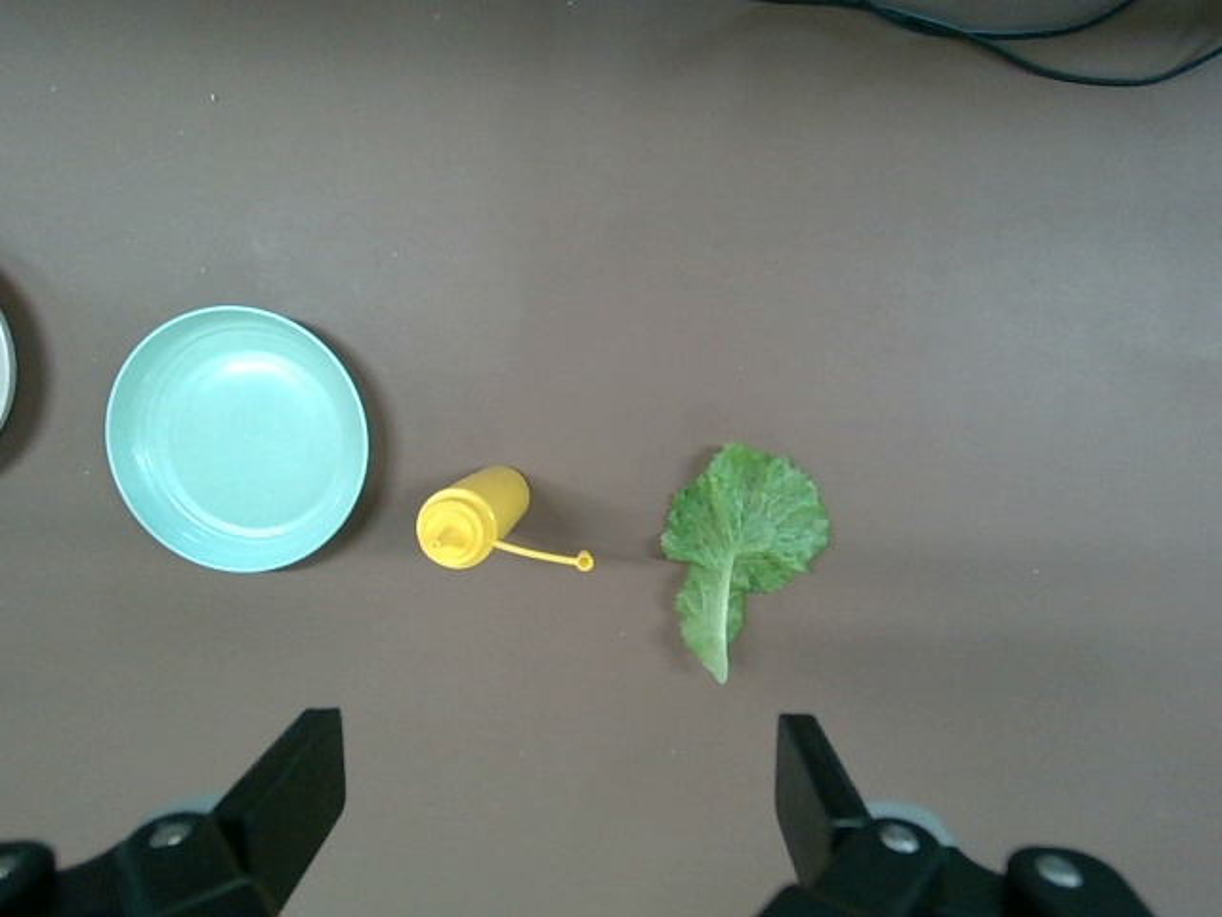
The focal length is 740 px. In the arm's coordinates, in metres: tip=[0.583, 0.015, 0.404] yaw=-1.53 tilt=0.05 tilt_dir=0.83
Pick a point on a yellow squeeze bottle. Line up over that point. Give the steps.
Yellow squeeze bottle: pixel (464, 520)
Going straight down, the gripper lands at: (616, 496)
Offset right in the image: about -0.082 m
Offset up in the image: about 0.007 m (measured parallel to the ground, though from here the point appears below the landing spot)
Image right, in the arm's axes = (cos(yaw), sin(yaw)) = (cos(-1.53), sin(-1.53)) = (0.041, -0.999)
Image up, in the arm's axes = (-sin(yaw), cos(yaw)) = (0.999, 0.041)
Move = offset right * image right + offset up * image up = -0.082 * (0.041, -0.999) + 0.007 * (0.999, 0.041) = (0.004, 0.082) m
New position = tip + move = (0.583, 0.015) + (0.004, 0.082) = (0.587, 0.097) m
Distance to move = sqrt(0.004^2 + 0.082^2) = 0.082 m
Already lined up (within 0.02 m)? 0.082 >= 0.02, so no
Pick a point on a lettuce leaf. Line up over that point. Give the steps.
Lettuce leaf: pixel (749, 524)
Going straight down, the gripper lands at: (616, 496)
Offset right in the image: about 0.099 m
Offset up in the image: about -0.019 m
Image right, in the arm's axes = (cos(yaw), sin(yaw)) = (cos(-1.53), sin(-1.53)) = (0.041, -0.999)
Image up, in the arm's axes = (-sin(yaw), cos(yaw)) = (0.999, 0.041)
Move = offset right * image right + offset up * image up = 0.099 * (0.041, -0.999) + (-0.019) * (0.999, 0.041) = (-0.015, -0.100) m
New position = tip + move = (0.583, 0.015) + (-0.015, -0.100) = (0.568, -0.085) m
Distance to move = sqrt((-0.015)^2 + (-0.100)^2) = 0.101 m
Already lined up (within 0.02 m)? 0.101 >= 0.02, so no
